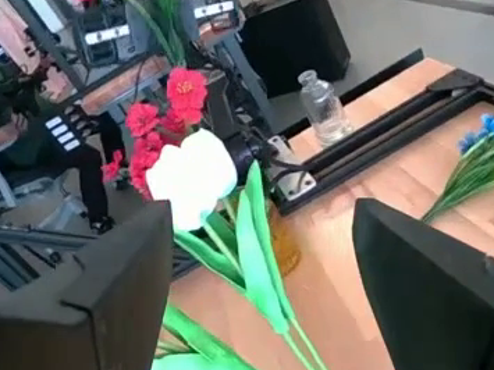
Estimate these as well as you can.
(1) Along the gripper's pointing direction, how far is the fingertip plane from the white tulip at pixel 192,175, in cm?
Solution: 14.4
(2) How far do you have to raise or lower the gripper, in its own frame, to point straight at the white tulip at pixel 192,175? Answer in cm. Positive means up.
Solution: -5.5
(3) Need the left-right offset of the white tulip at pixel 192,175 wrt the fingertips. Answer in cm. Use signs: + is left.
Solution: 2.7
